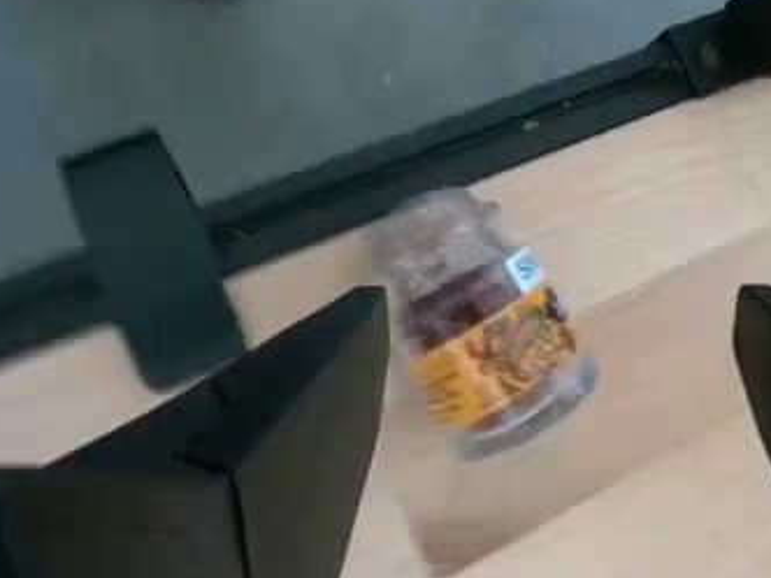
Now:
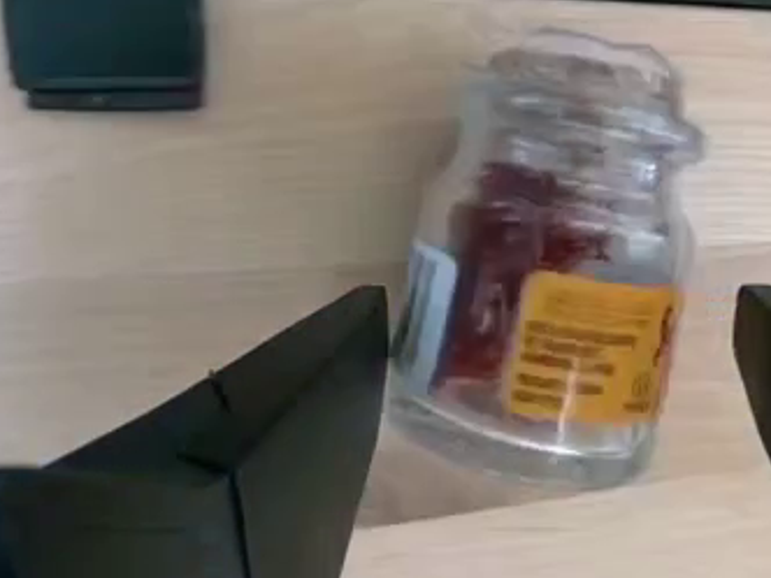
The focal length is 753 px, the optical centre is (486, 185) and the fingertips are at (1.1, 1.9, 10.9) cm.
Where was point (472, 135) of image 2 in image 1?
[390, 291]
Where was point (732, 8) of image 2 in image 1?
[550, 151]
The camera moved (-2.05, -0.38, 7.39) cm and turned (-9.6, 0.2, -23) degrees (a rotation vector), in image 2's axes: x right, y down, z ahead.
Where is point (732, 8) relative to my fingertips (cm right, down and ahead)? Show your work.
In image 1: (550, 151)
Lens distortion: small
Without the rotation = (550, 151) rotated by (9.6, -0.2, 23) degrees = (582, 54)
Disparity in x = 582 − 732 = -150 px
Pixels from centre = 582 − 486 = 96 px
Depth = (focal length × move right − pixels from centre × move ahead) ÷ disparity = (753 × (-2.05) − 96 × 7.39) ÷ (-150) = (-1543.65 − 709.44) ÷ (-150) = -2253.09 ÷ (-150) = 15.0 cm
Right of the camera = (x − centre x) × depth ÷ focal length = (732 − 486) × 15.0 ÷ 753 = 4.9 cm
Down from the camera = (y − centre y) × depth ÷ focal length = (8 − 185) × 15.0 ÷ 753 = -3.5 cm
From the fingertips = (right, down, depth) − fingertips = (4.9, -3.5, 15.0) − (1.1, 1.9, 10.9) = (3.8, -5.4, 4.1) cm
Between the fingers? no
